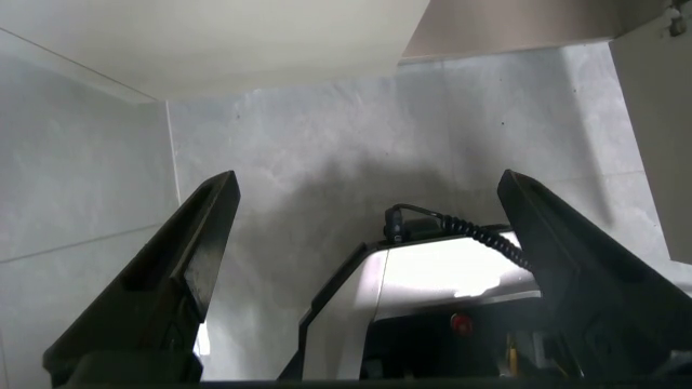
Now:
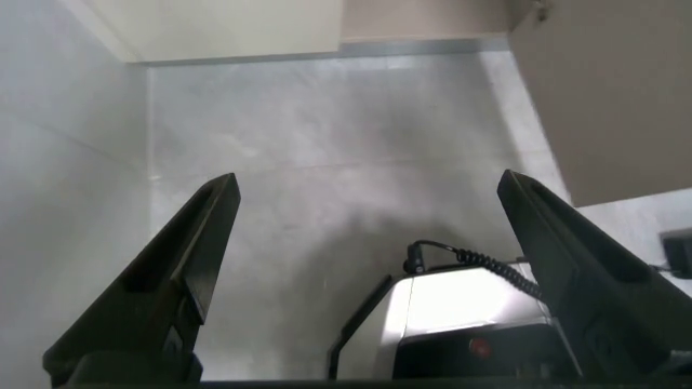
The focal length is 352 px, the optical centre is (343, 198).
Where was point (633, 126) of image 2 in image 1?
out of view
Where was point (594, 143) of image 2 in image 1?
out of view
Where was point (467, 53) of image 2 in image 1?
[547, 51]
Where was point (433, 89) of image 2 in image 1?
[501, 99]
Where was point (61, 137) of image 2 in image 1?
[82, 243]
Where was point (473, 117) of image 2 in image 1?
[548, 133]
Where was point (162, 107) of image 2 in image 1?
[184, 138]
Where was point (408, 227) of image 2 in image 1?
hidden
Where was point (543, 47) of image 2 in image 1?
[668, 71]
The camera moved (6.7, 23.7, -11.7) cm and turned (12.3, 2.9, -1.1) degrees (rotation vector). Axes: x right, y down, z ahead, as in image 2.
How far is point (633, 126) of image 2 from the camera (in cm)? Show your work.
Match in image 1: out of view, so can't triangulate
Depth: about 55.1 cm
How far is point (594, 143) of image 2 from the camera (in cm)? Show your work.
Match in image 1: out of view, so can't triangulate
Depth: about 63.2 cm
